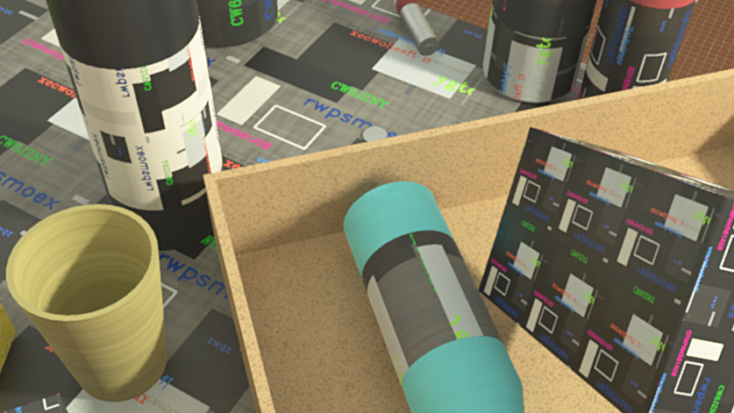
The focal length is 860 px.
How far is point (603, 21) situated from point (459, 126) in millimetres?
144

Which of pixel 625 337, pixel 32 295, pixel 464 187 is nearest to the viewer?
pixel 625 337

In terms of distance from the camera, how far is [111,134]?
486 mm

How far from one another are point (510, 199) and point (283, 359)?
16.2cm

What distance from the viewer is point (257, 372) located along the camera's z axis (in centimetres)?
41.6

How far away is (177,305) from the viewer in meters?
0.53

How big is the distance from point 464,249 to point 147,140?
8.32 inches

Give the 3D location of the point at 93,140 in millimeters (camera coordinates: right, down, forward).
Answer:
(-159, -38, 504)

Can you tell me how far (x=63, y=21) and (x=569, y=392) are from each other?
1.113 feet

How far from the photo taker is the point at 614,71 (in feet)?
1.98

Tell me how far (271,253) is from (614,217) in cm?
24.7

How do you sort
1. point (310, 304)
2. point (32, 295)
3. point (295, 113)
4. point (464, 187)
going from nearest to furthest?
point (32, 295) → point (310, 304) → point (464, 187) → point (295, 113)

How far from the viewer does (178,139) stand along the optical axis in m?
0.50

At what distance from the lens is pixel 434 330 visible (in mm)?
450

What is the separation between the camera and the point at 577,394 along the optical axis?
492 mm

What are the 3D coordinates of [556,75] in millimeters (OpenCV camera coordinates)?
(141, -97, 639)

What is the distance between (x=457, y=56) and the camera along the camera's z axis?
69.8 centimetres

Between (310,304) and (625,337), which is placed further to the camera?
(310,304)

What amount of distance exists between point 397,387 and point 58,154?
0.993 ft

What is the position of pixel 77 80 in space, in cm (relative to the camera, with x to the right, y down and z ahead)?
(-15.6, -6.8, 46.6)

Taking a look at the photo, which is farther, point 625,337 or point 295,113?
point 295,113

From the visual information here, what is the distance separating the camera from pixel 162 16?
436 millimetres
